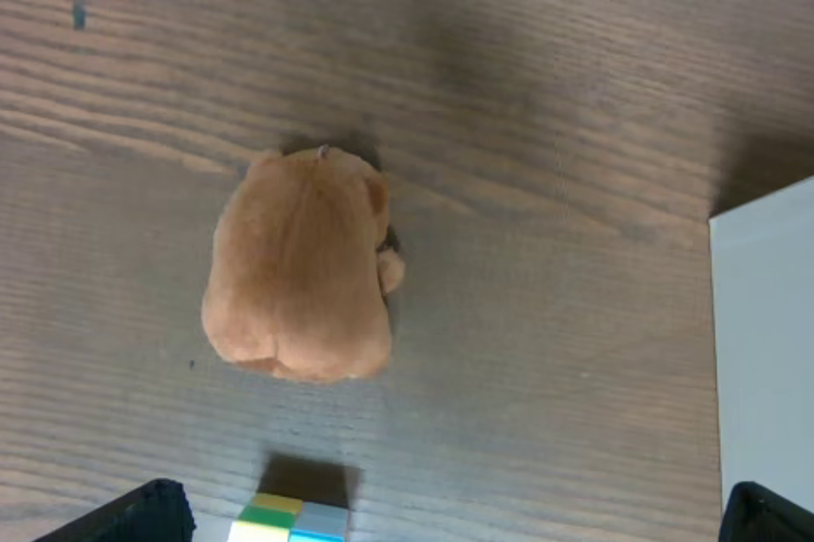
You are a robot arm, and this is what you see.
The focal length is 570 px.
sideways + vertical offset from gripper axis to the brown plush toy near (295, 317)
It's 6.2 centimeters left and 3.0 centimeters down in the gripper's frame.
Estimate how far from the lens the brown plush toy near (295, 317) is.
Estimated at 22.8 centimeters.
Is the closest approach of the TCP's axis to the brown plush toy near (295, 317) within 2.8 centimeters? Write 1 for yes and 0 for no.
0
